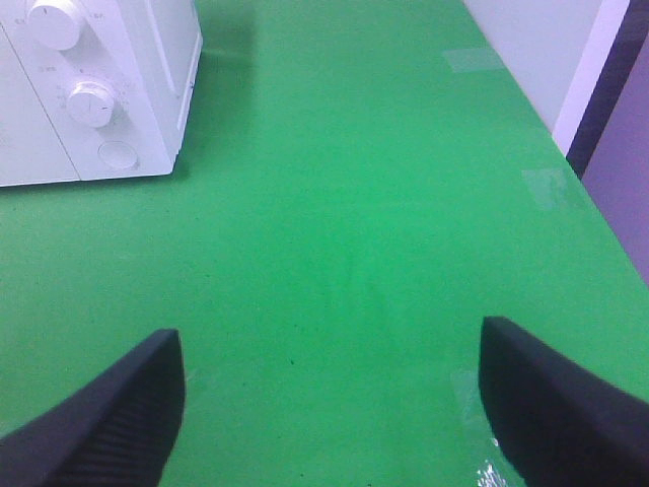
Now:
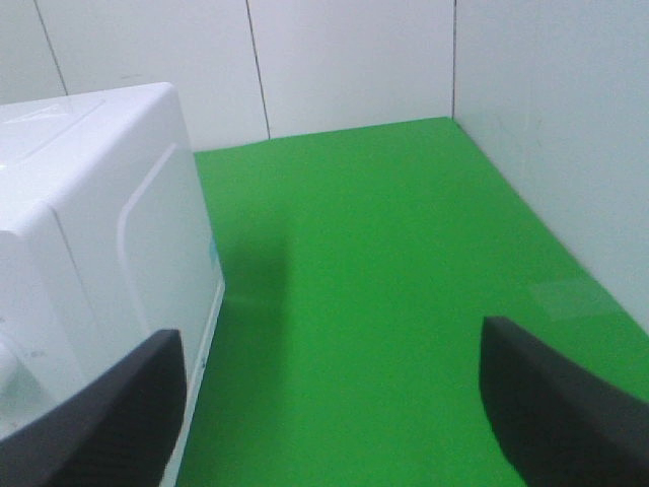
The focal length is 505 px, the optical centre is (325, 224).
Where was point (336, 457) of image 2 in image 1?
[289, 143]
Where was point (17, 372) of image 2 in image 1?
[85, 28]
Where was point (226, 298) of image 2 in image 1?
[204, 50]
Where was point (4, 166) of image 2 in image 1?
out of view
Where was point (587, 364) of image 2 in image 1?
[469, 99]
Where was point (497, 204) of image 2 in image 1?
out of view
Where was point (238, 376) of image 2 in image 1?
[218, 99]
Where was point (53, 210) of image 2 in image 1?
out of view
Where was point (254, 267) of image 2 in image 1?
[225, 28]
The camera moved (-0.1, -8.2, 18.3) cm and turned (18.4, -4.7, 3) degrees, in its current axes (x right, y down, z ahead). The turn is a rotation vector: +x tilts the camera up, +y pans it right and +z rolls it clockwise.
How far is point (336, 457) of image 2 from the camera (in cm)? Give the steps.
Same point in image 1: (289, 143)
Lens distortion: small
Without the rotation = (289, 143) rotated by (-18.4, 4.7, -3) degrees = (331, 308)
Disparity in y = 308 - 457 = -149 px
Pixels from centre = 308 - 224 = 84 px
Depth = (focal length · move down - pixels from centre · move ahead) / disparity = (505 · (-8.2) - 84 · 18.3) / (-149) = (-4141 - 1537.2) / (-149) = -5678.2 / (-149) = 38.1 cm
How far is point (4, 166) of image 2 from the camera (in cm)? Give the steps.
Same point in image 1: out of view, so can't triangulate
Depth ≈ 29.6 cm
